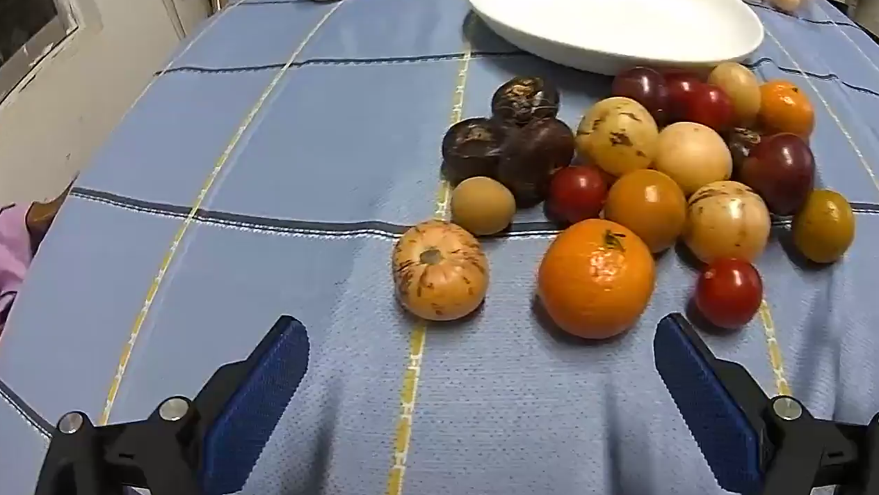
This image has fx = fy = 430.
Q: Can you confirm whether the striped pale fruit @ 439,270 is wider than 2 centimetres? Yes or no?
A: yes
Q: In the camera image, is the empty white oval dish @ 612,10 up or down from the striped pale fruit @ 439,270?
A: up
Q: The empty white oval dish @ 612,10 is the destination. Which way should the striped pale fruit @ 439,270 be pushed: left or right?
A: right
Q: Benchmarked against the empty white oval dish @ 612,10, is the striped pale fruit @ 439,270 farther or closer from the viewer's standpoint?
A: closer
